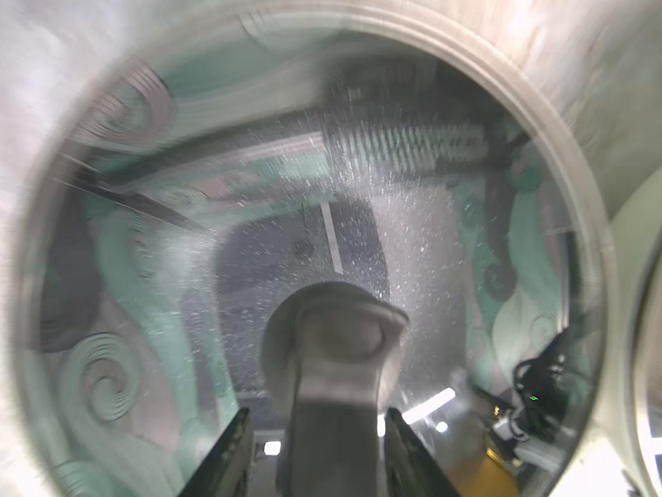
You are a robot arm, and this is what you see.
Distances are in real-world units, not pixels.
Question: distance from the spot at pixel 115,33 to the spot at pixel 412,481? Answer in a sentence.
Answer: The direct distance between the spot at pixel 115,33 and the spot at pixel 412,481 works out to 12.1 inches.

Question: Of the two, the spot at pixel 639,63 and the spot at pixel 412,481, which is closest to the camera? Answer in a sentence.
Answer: Of the spot at pixel 639,63 and the spot at pixel 412,481, the shallower in depth is the spot at pixel 412,481.

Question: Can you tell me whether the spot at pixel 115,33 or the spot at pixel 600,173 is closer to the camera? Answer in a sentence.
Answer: Checking the spot at pixel 115,33 against the spot at pixel 600,173, the one with less depth is the spot at pixel 115,33.

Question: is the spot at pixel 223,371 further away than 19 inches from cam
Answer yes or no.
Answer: No.

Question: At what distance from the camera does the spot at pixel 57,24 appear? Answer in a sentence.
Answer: Seen from the camera, the spot at pixel 57,24 lies at a depth of 8.4 inches.

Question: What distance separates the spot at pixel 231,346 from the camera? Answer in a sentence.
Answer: The spot at pixel 231,346 has a depth from the camera of 9.2 inches.

